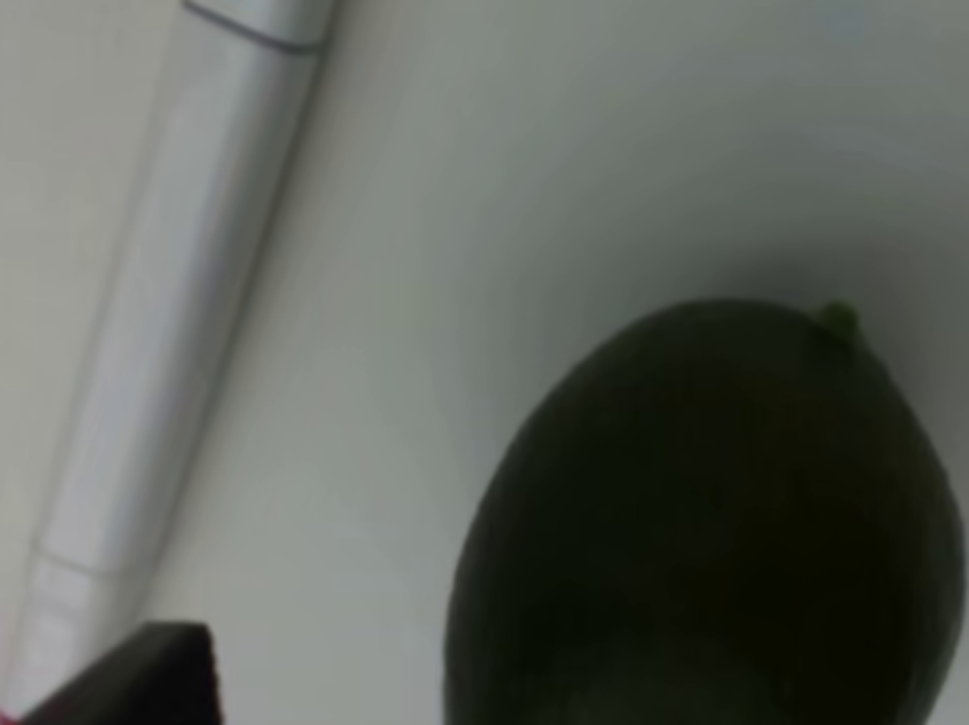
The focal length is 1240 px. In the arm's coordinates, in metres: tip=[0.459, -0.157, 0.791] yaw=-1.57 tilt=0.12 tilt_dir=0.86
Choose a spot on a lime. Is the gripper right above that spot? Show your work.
Lime: at (705, 577)
Spot straight below the gripper: (647, 637)
Error right in the picture ≈ 0.006 m
Error up in the picture ≈ 0.005 m
Picture right, in the arm's axes = (cos(yaw), sin(yaw)) = (cos(-1.57), sin(-1.57)) = (0.001, -1.000)
Picture up, in the arm's axes = (-sin(yaw), cos(yaw)) = (1.000, 0.001)
Move = error right × picture right + error up × picture up = 0.006 × (0.001, -1.000) + 0.005 × (1.000, 0.001) = (0.005, -0.006) m
Goal = tip + move = (0.459, -0.157) + (0.005, -0.006) = (0.464, -0.163) m
Length of the move = √(0.005² + (-0.006)²) = 0.008 m
Lined up (within 0.02 m)? 0.008 < 0.02, so yes
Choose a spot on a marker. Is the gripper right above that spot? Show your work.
Marker: at (174, 306)
Spot straight below the gripper: (647, 637)
Error right in the picture ≈ -0.075 m
Error up in the picture ≈ 0.017 m
Picture right, in the arm's axes = (cos(yaw), sin(yaw)) = (cos(-1.57), sin(-1.57)) = (0.001, -1.000)
Picture up, in the arm's axes = (-sin(yaw), cos(yaw)) = (1.000, 0.001)
Move = error right × picture right + error up × picture up = -0.075 × (0.001, -1.000) + 0.017 × (1.000, 0.001) = (0.017, 0.075) m
Goal = tip + move = (0.459, -0.157) + (0.017, 0.075) = (0.476, -0.082) m
Length of the move = √(0.017² + 0.075²) = 0.077 m
Lined up (within 0.02 m)? 0.077 ≥ 0.02, so no
